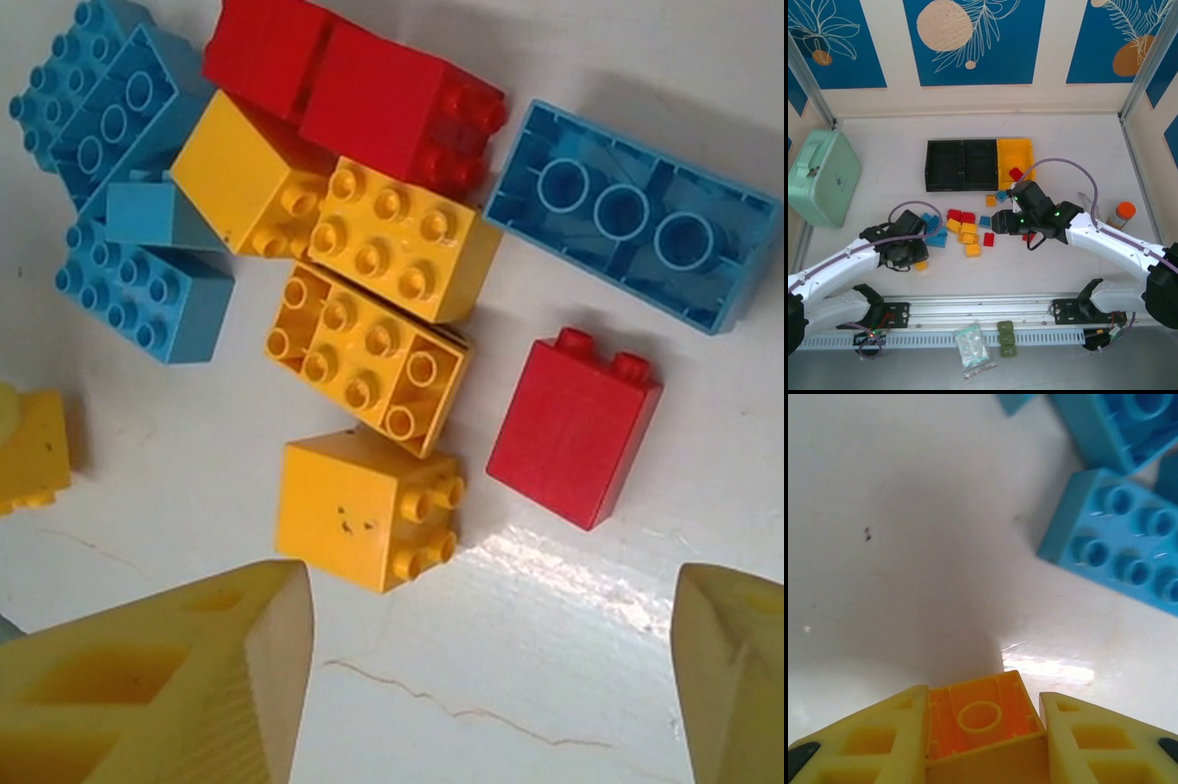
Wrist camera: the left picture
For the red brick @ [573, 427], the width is thirty-three millimetres.
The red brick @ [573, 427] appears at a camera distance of one hundred ninety-one millimetres.
